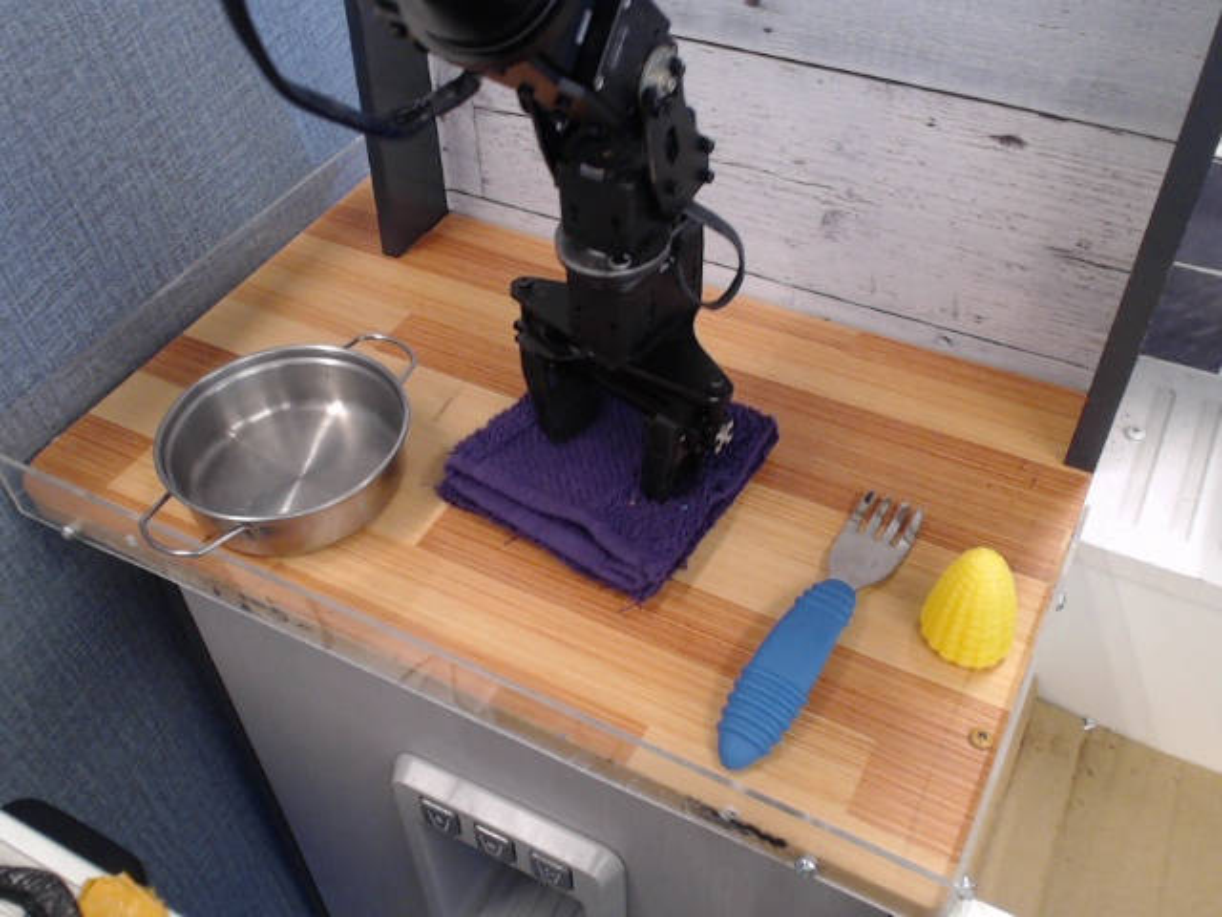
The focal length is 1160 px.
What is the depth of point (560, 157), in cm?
37.1
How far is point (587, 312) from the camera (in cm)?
41.4
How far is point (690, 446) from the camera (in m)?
0.43
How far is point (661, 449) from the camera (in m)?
0.43
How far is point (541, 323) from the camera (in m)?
0.45
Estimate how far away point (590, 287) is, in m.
0.40
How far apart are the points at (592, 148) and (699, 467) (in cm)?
14.2
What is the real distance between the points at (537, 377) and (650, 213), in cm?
9.8
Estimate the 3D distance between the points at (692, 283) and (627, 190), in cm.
6.9
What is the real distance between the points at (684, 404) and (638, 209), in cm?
7.8
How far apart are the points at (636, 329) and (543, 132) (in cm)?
7.8
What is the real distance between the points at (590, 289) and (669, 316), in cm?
3.6
